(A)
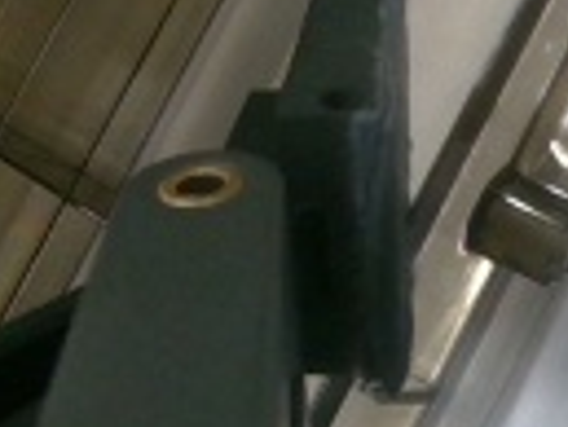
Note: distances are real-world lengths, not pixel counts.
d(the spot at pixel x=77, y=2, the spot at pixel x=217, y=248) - 7 centimetres
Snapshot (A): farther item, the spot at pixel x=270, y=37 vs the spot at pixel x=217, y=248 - the spot at pixel x=270, y=37
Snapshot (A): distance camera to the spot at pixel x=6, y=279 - 14 centimetres
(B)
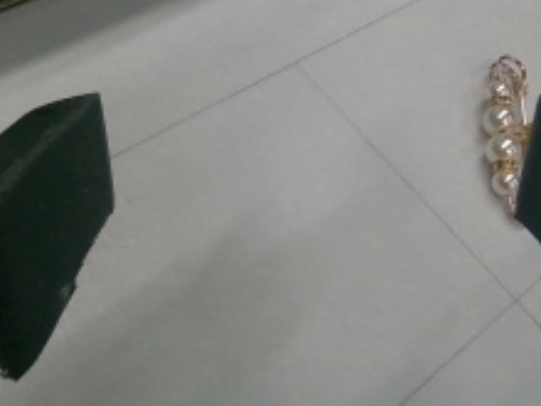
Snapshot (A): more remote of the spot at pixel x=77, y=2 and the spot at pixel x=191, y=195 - the spot at pixel x=77, y=2
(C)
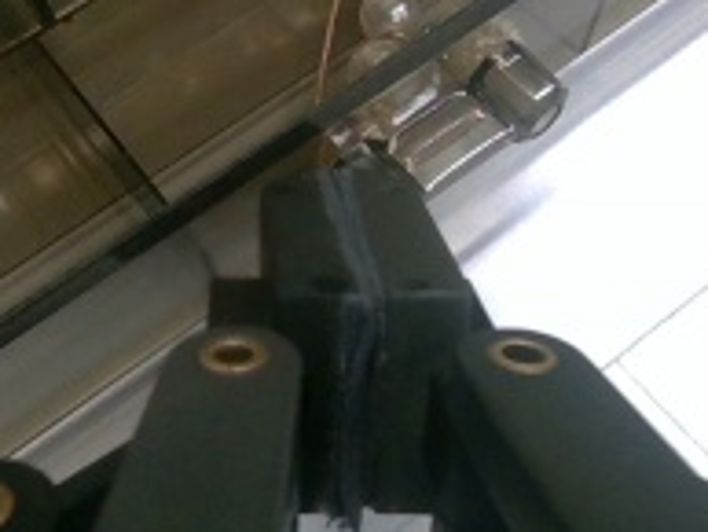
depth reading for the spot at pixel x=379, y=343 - 8 centimetres
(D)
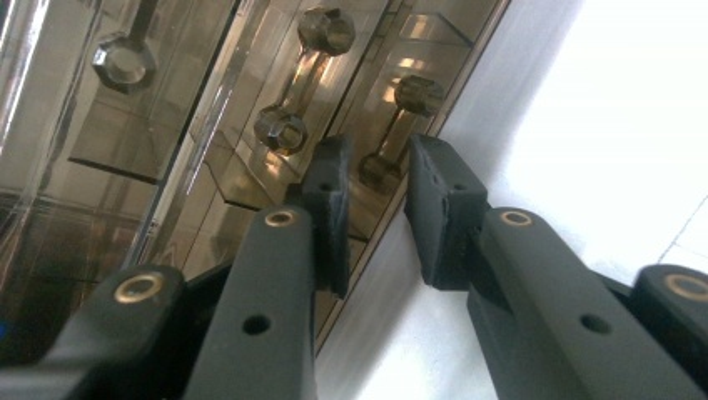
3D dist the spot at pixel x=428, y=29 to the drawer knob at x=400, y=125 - 3 centimetres
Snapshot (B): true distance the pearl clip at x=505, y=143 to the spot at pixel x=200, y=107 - 9 centimetres
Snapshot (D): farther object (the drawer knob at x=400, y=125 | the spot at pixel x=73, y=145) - the drawer knob at x=400, y=125
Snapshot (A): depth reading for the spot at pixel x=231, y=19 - 15 centimetres
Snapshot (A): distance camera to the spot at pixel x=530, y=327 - 11 centimetres
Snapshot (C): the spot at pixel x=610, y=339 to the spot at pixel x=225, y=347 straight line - 6 centimetres
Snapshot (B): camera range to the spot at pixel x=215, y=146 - 15 centimetres
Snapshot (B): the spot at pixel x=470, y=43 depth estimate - 17 centimetres
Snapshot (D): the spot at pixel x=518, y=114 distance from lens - 10 centimetres
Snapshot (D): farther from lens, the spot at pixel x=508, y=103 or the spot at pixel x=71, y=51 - the spot at pixel x=508, y=103
